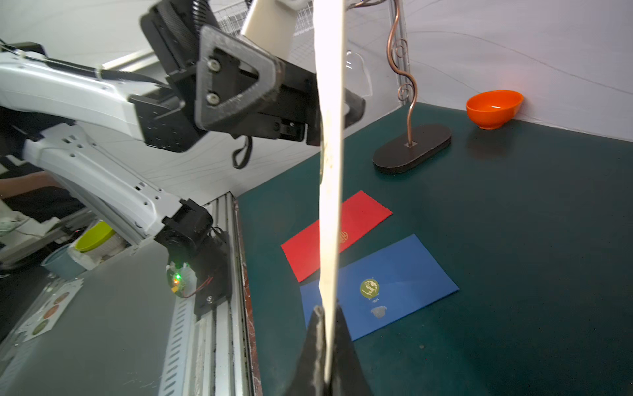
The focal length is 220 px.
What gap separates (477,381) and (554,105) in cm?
55.3

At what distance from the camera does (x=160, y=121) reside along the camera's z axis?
25.5 cm

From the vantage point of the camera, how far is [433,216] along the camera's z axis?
41.4 centimetres

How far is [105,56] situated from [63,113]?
0.339m

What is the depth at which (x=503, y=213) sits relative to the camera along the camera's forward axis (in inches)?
14.77

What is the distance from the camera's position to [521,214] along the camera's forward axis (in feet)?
1.195

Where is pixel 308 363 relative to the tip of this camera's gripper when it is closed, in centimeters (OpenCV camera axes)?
(-0.5, -0.2, -2.7)

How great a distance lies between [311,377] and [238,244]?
50.7 cm

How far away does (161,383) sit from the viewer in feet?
1.107

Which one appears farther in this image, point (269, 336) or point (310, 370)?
point (269, 336)

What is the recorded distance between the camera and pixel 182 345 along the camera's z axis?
372mm

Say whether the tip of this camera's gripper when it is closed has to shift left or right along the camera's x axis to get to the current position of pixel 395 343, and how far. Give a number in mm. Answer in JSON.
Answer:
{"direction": "right", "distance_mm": 93}

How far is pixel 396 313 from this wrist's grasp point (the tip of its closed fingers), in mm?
257

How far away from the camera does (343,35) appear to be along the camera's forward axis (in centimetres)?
6.6

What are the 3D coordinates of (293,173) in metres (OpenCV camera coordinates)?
(-0.089, -0.062, 0.707)

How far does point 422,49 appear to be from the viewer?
0.692m

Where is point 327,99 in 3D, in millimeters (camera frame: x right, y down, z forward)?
(2, -31, 79)

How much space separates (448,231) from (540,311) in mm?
144

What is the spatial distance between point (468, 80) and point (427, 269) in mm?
540

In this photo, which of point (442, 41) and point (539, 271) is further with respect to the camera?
point (442, 41)

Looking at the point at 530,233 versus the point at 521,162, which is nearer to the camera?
the point at 530,233

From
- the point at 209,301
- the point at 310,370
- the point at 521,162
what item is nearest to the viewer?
the point at 310,370

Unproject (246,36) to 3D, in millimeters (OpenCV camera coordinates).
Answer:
(-58, -113, 170)

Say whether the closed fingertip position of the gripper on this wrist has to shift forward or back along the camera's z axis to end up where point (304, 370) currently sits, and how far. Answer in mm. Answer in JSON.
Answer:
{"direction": "back", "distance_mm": 29}

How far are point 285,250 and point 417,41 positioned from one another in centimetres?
70.4

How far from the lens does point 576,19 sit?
15.74 inches

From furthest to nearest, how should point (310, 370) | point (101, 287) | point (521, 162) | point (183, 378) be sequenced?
point (101, 287), point (521, 162), point (183, 378), point (310, 370)
